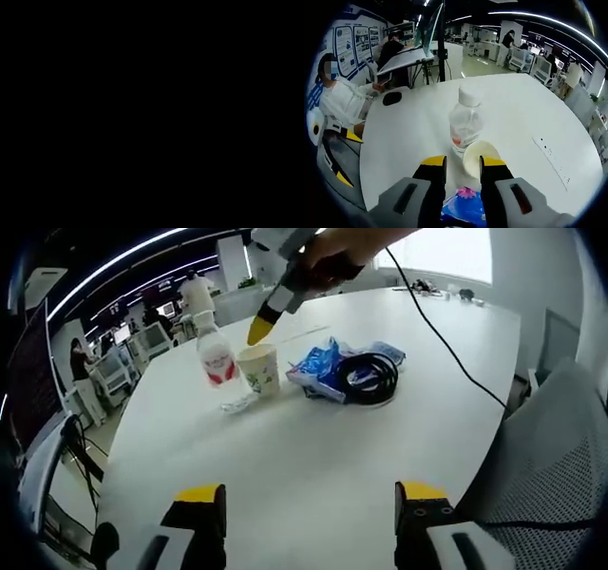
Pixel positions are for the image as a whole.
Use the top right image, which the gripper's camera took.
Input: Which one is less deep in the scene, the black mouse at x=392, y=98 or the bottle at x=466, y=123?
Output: bottle
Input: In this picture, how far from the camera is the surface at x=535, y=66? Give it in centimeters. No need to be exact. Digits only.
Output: 180
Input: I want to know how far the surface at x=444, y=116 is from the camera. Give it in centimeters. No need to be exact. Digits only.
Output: 33
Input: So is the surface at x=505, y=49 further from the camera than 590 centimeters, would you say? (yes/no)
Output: No.
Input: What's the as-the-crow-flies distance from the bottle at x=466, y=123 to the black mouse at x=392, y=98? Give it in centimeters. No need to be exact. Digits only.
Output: 39
